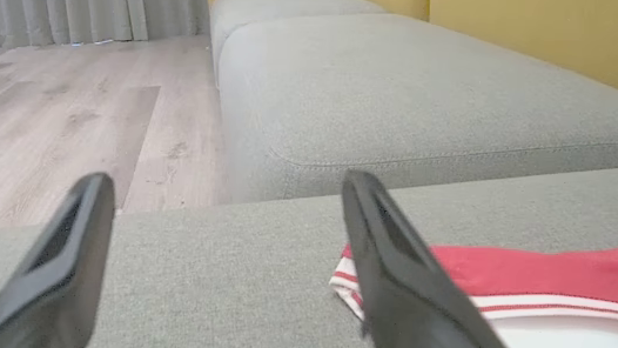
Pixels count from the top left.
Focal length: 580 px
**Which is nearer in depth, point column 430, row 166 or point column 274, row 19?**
point column 430, row 166

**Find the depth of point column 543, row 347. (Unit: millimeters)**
272

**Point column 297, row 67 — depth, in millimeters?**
978

